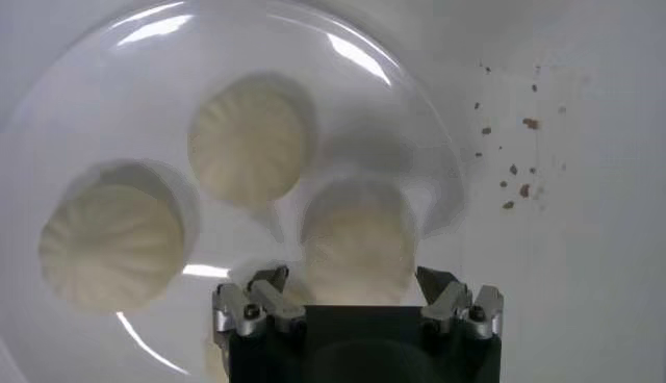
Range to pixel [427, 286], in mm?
201 mm

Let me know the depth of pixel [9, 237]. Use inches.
8.5 in

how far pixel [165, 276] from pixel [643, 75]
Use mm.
417 mm

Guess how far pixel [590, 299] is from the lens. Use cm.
29.7 cm

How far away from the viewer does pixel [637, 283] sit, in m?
0.303 m

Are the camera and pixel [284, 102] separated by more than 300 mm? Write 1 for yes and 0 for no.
0

